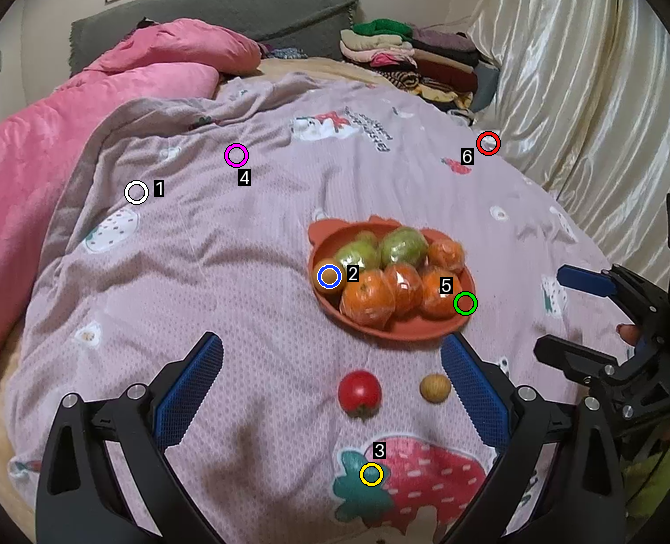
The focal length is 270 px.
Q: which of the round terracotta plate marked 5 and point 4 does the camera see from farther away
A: Point 4
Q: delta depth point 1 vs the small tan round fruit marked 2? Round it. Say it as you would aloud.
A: Five centimetres
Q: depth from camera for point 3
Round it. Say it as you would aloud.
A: Fourteen centimetres
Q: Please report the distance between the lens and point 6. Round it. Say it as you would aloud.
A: One hundred nineteen centimetres
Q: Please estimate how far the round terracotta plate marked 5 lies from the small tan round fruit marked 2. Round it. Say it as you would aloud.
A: Thirteen centimetres
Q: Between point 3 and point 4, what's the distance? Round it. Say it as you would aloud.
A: Thirty-nine centimetres
